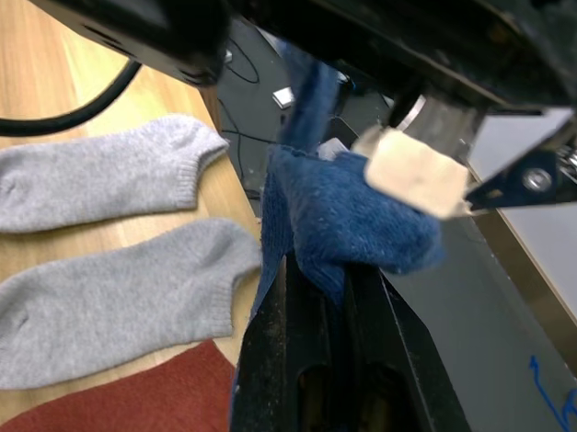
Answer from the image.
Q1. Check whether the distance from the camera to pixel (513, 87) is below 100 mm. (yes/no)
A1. Yes

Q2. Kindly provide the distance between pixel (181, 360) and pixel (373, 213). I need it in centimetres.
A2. 20.8 cm

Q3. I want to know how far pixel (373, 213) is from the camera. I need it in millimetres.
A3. 73 mm

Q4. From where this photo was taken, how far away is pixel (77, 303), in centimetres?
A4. 24.0 cm

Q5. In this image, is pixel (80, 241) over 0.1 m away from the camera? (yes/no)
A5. Yes

